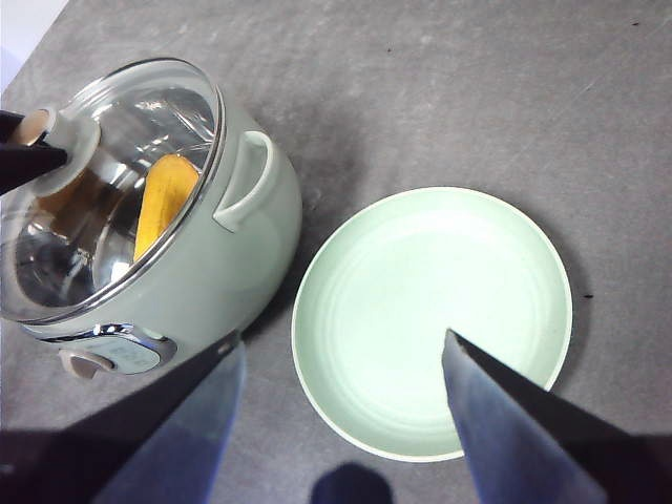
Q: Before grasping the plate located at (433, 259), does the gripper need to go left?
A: No.
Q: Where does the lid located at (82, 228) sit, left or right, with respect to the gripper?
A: Left.
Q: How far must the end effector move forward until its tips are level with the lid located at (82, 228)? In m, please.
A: ~0.312 meters.
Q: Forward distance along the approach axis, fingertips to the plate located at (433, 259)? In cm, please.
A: ~22.5 centimeters.
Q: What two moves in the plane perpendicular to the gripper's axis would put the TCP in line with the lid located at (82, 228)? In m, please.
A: Left: 0.247 meters, down: 0.071 meters.
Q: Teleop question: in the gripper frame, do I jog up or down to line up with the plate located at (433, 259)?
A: Down.
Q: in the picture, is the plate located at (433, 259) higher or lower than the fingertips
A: Higher.
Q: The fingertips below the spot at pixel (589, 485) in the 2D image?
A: No.
